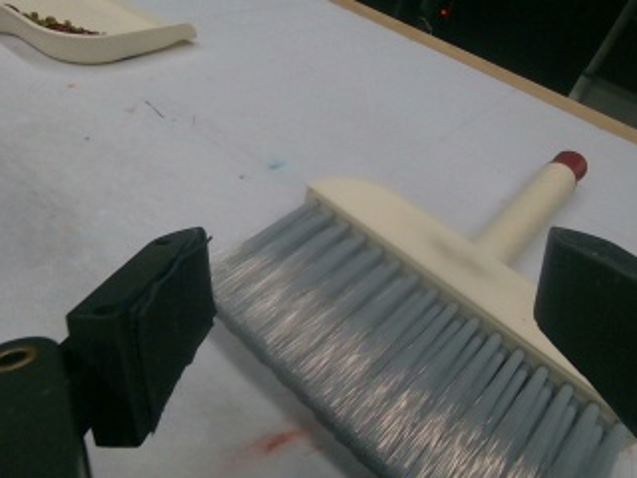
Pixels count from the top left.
I want to know how far point column 194, row 397 is from the camera.
Answer:
147mm
the depth at point column 550, row 459?
Answer:
133mm
What distance separates point column 78, row 192 from the camera?
Answer:
205mm
Depth check: which is nearer the camera, point column 570, row 124 or point column 122, row 435?
Answer:
point column 122, row 435
From where this photo was taken, how far away is point column 267, row 70?
Answer:
331mm
What's the as-the-crow-flies distance from point column 122, row 435 to point column 194, row 397?
Answer:
83mm
